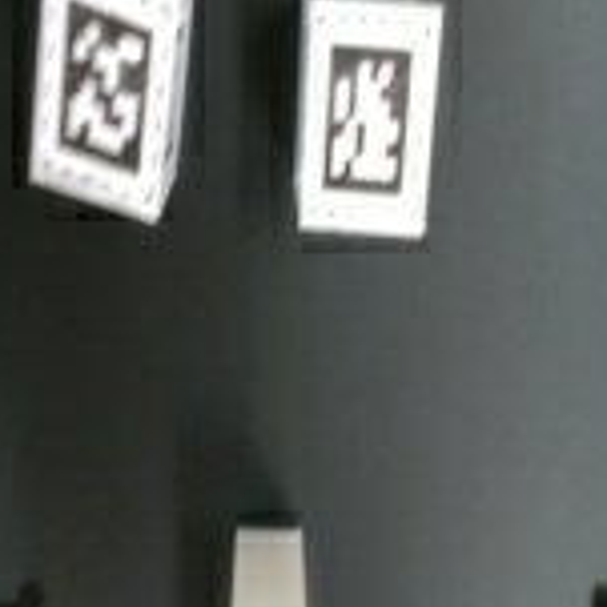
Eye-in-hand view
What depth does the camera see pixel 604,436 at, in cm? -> 20.7 centimeters
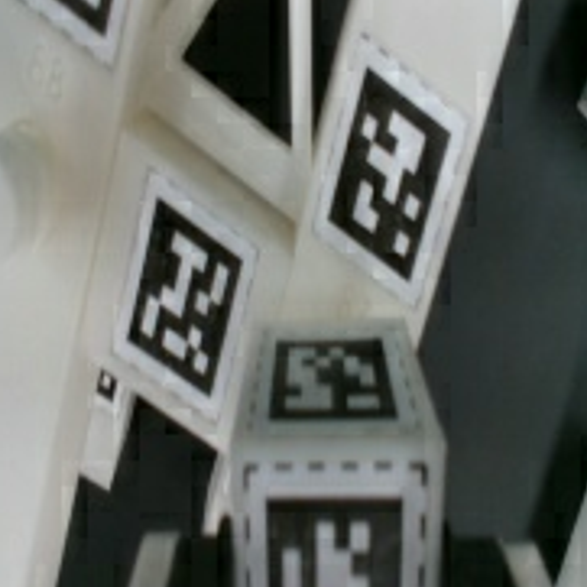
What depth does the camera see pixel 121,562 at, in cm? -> 23.3 centimeters
